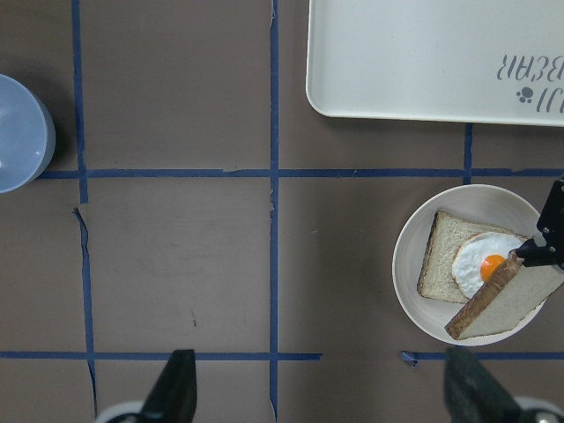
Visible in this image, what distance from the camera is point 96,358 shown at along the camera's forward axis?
538 millimetres

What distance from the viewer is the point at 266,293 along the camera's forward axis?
52.8 centimetres

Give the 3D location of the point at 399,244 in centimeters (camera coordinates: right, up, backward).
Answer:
(13.9, -4.1, -50.0)

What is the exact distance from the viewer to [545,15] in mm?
491

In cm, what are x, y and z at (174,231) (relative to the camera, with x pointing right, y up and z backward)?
(-14.3, -2.6, -52.1)

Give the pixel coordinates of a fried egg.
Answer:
(483, 263)

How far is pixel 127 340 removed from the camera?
53.5 cm

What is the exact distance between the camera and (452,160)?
511 mm

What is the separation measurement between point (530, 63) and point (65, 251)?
0.63m

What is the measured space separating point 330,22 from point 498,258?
0.35 m

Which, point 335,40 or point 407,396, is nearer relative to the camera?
point 335,40

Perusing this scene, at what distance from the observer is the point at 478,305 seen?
41.3cm

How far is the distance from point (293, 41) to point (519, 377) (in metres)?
0.52

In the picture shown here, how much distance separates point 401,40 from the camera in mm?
495

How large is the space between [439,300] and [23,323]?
54.4cm

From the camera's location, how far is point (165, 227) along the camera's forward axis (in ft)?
1.71

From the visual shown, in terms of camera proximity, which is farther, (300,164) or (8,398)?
(8,398)
